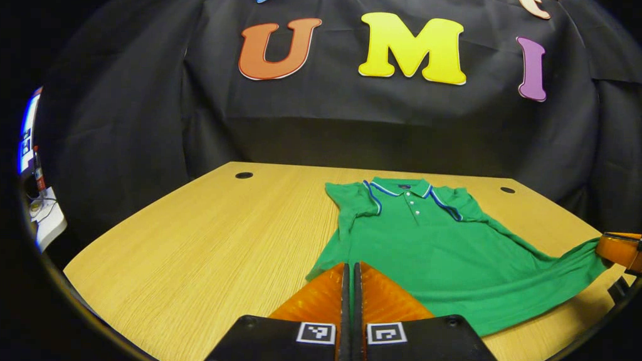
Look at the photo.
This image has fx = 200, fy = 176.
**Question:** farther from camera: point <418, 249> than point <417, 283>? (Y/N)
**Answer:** Y.

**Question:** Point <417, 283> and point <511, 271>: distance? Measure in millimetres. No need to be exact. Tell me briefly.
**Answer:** Roughly 150 millimeters in a straight line.

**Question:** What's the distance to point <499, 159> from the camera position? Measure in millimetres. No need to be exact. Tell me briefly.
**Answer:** Somewhere near 494 millimeters.

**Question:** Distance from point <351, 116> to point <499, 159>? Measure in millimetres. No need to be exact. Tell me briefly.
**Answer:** About 549 millimeters.

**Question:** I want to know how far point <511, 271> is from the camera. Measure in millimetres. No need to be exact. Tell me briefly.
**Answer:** 152 millimeters or so.

